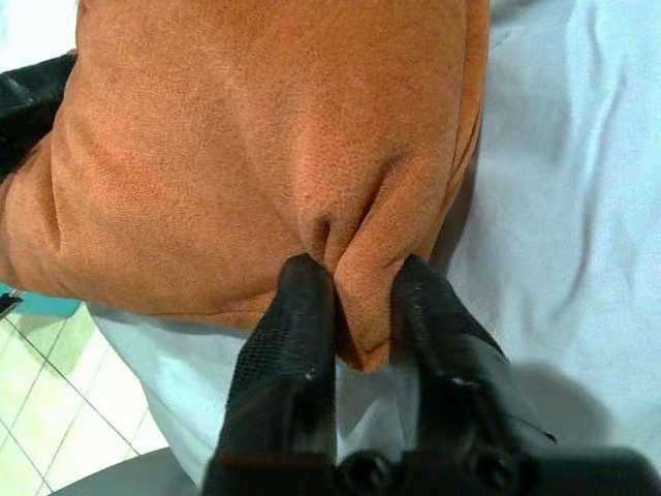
Q: depth from camera for the spot at pixel column 317, row 253
1. 55 mm
2. 87 mm
3. 218 mm
4. 138 mm
A: 2. 87 mm
Q: Who's farther from the camera here, the spot at pixel column 578, row 138 or the spot at pixel column 129, row 347?
1. the spot at pixel column 129, row 347
2. the spot at pixel column 578, row 138
A: 1. the spot at pixel column 129, row 347
Q: Kindly provide the distance between the spot at pixel column 317, row 253 and the spot at pixel column 578, row 138.
1. 93 mm
2. 22 mm
3. 45 mm
4. 10 mm
A: 1. 93 mm
Q: Would you say the spot at pixel column 476, row 65 is behind the spot at pixel column 312, row 33, depth-wise, from the camera's view?
1. No
2. Yes
A: 2. Yes
Q: 300 mm — is the spot at pixel column 567, row 346 closer than that to the camera?
1. Yes
2. No
A: 1. Yes
Q: Depth estimate for the spot at pixel column 237, row 250, please.
1. 76 mm
2. 109 mm
3. 156 mm
A: 2. 109 mm
Q: How far is the spot at pixel column 312, row 33 from the spot at pixel column 476, row 65?
1. 32 mm
2. 22 mm
3. 47 mm
A: 3. 47 mm
